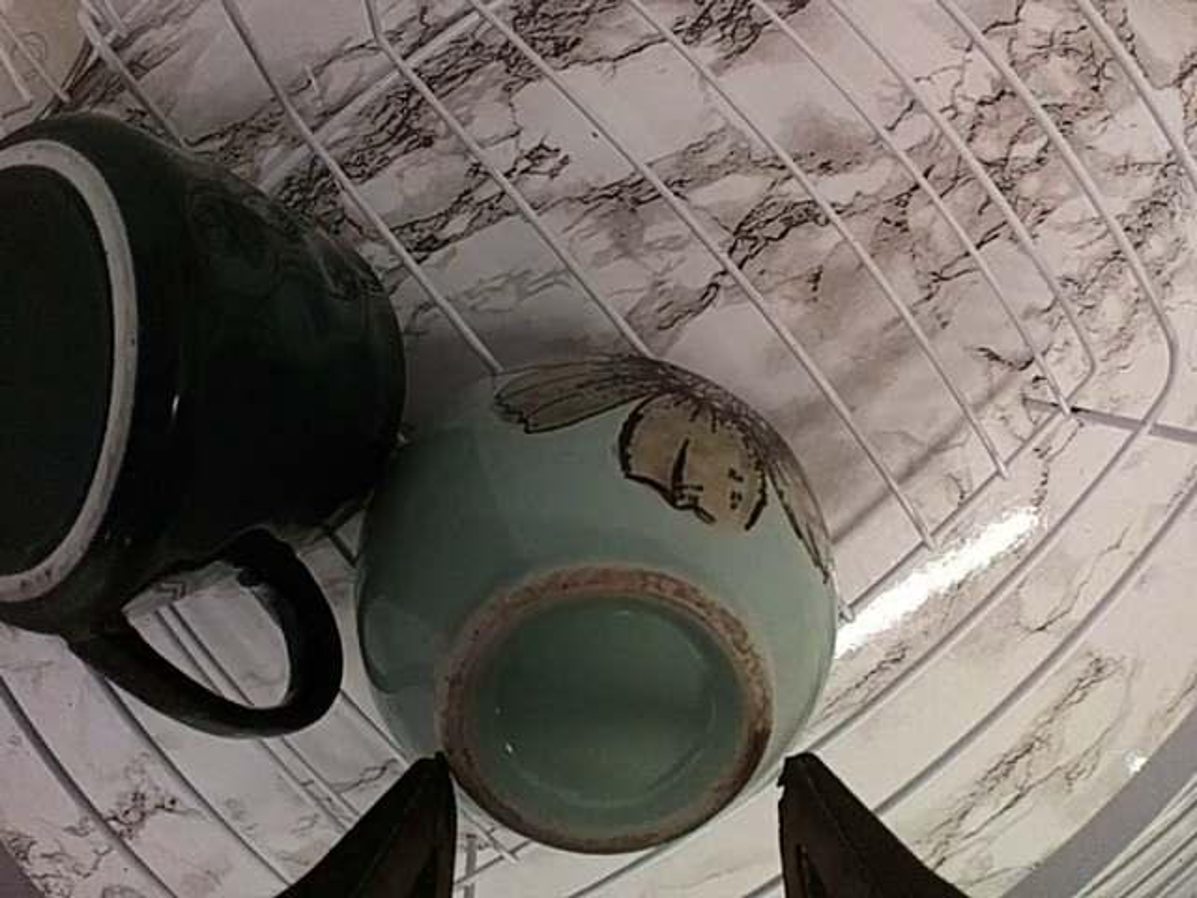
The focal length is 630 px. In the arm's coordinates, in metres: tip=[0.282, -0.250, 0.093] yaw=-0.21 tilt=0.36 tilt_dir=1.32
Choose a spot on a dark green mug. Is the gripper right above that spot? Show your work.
Dark green mug: pixel (201, 350)
Going straight down, the gripper lands at: (616, 787)
Gap right in the image ≈ -0.055 m
Gap up in the image ≈ 0.070 m
Image right, in the arm's axes = (cos(yaw), sin(yaw)) = (cos(-0.21), sin(-0.21)) = (0.978, -0.208)
Image up, in the arm's axes = (-sin(yaw), cos(yaw)) = (0.208, 0.978)
Move = gap right × image right + gap up × image up = -0.055 × (0.978, -0.208) + 0.070 × (0.208, 0.978) = (-0.039, 0.080) m
New position = tip + move = (0.282, -0.250) + (-0.039, 0.080) = (0.243, -0.170) m
Length of the move = √((-0.039)² + 0.080²) = 0.089 m
Lined up (within 0.02 m)? 0.089 ≥ 0.02, so no
